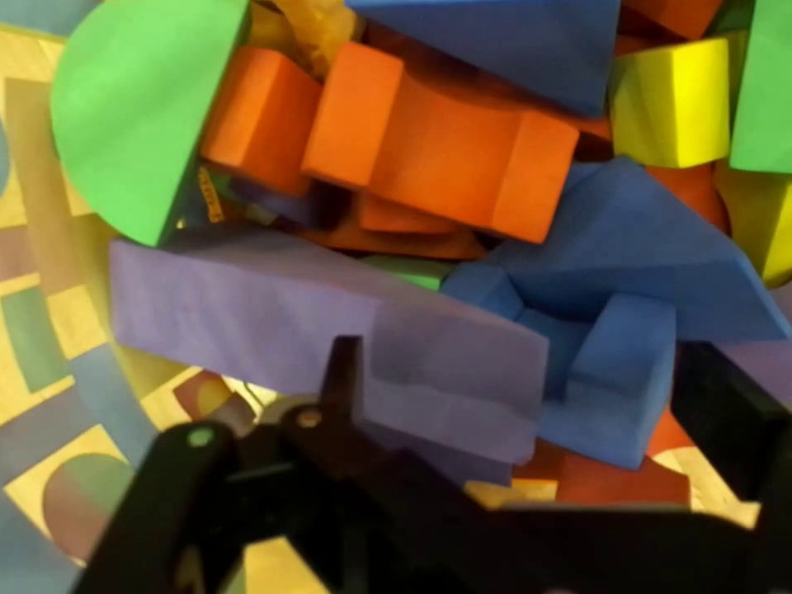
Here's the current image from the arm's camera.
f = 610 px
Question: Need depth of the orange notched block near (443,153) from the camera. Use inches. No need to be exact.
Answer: about 7 inches

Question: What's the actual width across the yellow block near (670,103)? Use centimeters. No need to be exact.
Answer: about 4 centimeters

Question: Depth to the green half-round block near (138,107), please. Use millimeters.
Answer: about 168 millimeters

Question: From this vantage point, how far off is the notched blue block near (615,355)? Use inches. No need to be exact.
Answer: about 7 inches

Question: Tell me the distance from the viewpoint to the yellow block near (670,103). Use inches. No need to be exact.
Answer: about 7 inches

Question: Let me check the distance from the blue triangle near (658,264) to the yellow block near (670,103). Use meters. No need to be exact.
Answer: about 0.05 meters

